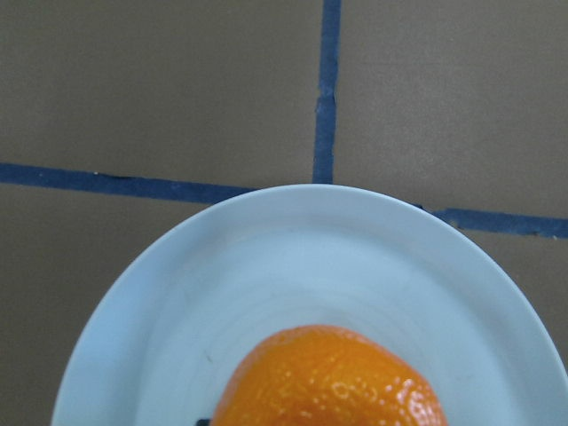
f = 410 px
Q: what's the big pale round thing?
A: a plate
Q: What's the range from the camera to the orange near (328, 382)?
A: 5.8 inches.
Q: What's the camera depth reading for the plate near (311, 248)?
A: 7.3 inches.
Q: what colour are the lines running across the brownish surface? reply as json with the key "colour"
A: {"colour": "blue"}
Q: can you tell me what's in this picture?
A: an orange, cut off by the bottom edge of the photo, sits on a pale round plate on a brownish surface crossed by dark blue lines.
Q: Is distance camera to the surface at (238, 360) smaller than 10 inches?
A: Yes.
